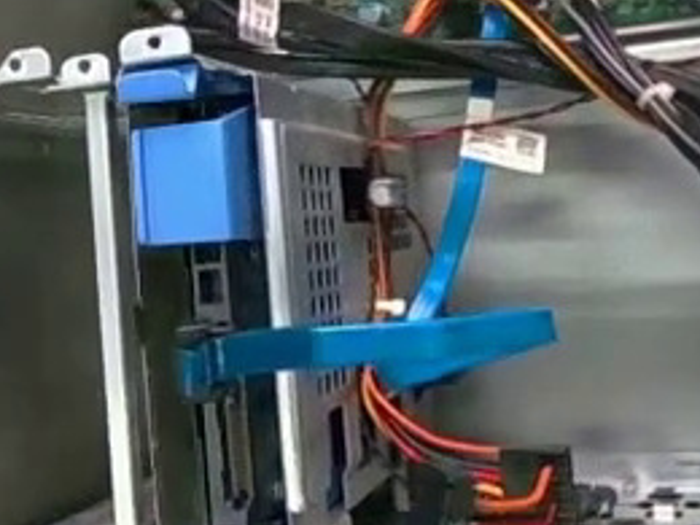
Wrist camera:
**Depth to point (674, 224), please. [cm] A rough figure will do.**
36 cm

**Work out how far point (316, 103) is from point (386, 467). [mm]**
106 mm

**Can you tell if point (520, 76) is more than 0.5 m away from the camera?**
no

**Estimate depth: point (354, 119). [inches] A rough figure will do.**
12 in

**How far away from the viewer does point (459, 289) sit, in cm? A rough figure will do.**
38 cm

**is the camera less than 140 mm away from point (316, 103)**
no

